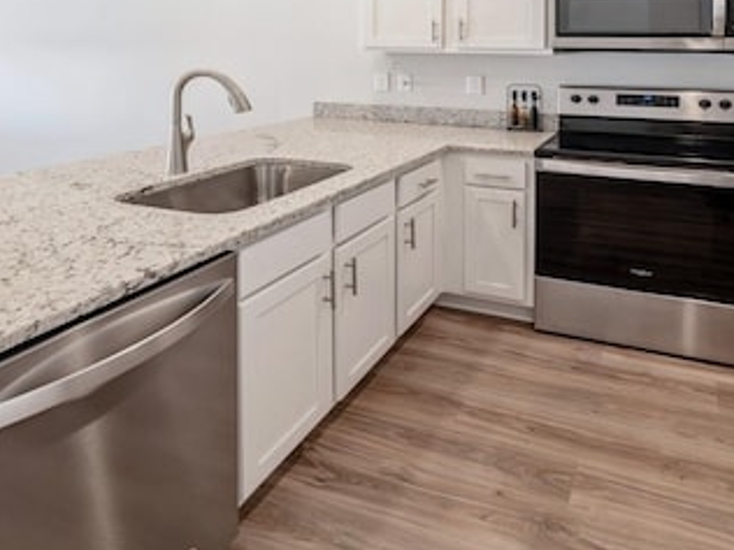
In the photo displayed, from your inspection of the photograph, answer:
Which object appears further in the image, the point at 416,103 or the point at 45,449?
the point at 416,103

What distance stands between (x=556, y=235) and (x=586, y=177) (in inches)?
12.2

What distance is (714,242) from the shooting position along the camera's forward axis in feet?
10.8

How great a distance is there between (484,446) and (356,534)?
677 millimetres

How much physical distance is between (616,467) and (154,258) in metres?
1.72

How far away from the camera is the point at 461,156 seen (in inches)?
150

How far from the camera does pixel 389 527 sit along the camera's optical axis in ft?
7.35

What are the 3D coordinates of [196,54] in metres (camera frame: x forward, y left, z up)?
(5.48, 1.20, 1.56)

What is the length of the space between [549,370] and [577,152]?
3.25 ft

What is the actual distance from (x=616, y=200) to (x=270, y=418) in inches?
78.3

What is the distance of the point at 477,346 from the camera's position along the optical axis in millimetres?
3615

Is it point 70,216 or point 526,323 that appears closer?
point 70,216

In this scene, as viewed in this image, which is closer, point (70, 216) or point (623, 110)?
point (70, 216)

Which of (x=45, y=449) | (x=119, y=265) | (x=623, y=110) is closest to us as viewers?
(x=45, y=449)

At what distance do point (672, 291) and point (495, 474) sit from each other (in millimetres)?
1397

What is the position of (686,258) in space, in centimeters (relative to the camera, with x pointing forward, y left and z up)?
(335, -137, 7)

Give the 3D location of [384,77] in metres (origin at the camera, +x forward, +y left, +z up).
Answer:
(4.69, -0.11, 1.19)

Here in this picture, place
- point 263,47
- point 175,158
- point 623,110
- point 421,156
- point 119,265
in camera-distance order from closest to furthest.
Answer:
point 119,265
point 175,158
point 421,156
point 623,110
point 263,47

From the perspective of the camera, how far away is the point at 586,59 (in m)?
4.08

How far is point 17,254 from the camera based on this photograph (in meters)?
1.60

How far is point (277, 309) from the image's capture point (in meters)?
2.16

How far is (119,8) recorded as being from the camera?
18.9ft

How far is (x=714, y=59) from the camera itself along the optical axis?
150 inches
